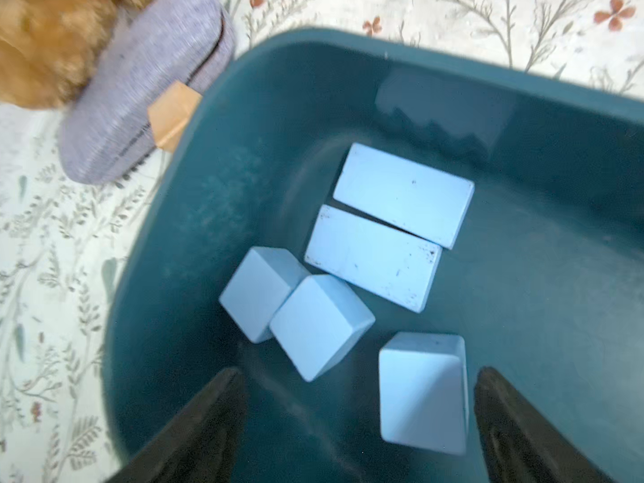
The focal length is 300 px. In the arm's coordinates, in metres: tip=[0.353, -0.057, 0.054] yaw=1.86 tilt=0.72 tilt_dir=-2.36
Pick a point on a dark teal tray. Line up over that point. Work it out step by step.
Dark teal tray: at (624, 280)
Spot straight below the gripper: (376, 372)
Error right in the picture: about 0.083 m
Error up in the picture: about 0.029 m
Picture right, in the arm's axes = (cos(yaw), sin(yaw)) = (cos(1.86), sin(1.86)) = (-0.285, 0.958)
Picture up, in the arm's axes = (-sin(yaw), cos(yaw)) = (-0.958, -0.285)
Move = error right * picture right + error up * picture up = 0.083 * (-0.285, 0.958) + 0.029 * (-0.958, -0.285) = (-0.051, 0.071) m
New position = tip + move = (0.353, -0.057) + (-0.051, 0.071) = (0.302, 0.014) m
Length of the move = sqrt((-0.051)^2 + 0.071^2) = 0.087 m
Lined up before moving (within 0.02 m)? 0.087 >= 0.02, so no
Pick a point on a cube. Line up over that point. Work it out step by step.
Cube: at (421, 361)
Spot straight below the gripper: (376, 372)
Error right in the picture: about 0.016 m
Error up in the picture: about 0.005 m
Picture right, in the arm's axes = (cos(yaw), sin(yaw)) = (cos(1.86), sin(1.86)) = (-0.285, 0.958)
Picture up, in the arm's axes = (-sin(yaw), cos(yaw)) = (-0.958, -0.285)
Move = error right * picture right + error up * picture up = 0.016 * (-0.285, 0.958) + 0.005 * (-0.958, -0.285) = (-0.009, 0.014) m
New position = tip + move = (0.353, -0.057) + (-0.009, 0.014) = (0.344, -0.043) m
Length of the move = sqrt((-0.009)^2 + 0.014^2) = 0.017 m
Lined up before moving (within 0.02 m)? 0.017 < 0.02, so yes
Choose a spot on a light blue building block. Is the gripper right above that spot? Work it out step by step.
Light blue building block: at (269, 275)
Spot straight below the gripper: (376, 372)
Error right in the picture: about -0.050 m
Error up in the picture: about 0.029 m
Picture right, in the arm's axes = (cos(yaw), sin(yaw)) = (cos(1.86), sin(1.86)) = (-0.285, 0.958)
Picture up, in the arm's axes = (-sin(yaw), cos(yaw)) = (-0.958, -0.285)
Move = error right * picture right + error up * picture up = -0.050 * (-0.285, 0.958) + 0.029 * (-0.958, -0.285) = (-0.014, -0.056) m
New position = tip + move = (0.353, -0.057) + (-0.014, -0.056) = (0.339, -0.113) m
Length of the move = sqrt((-0.014)^2 + (-0.056)^2) = 0.058 m
Lined up (within 0.02 m)? 0.058 >= 0.02, so no
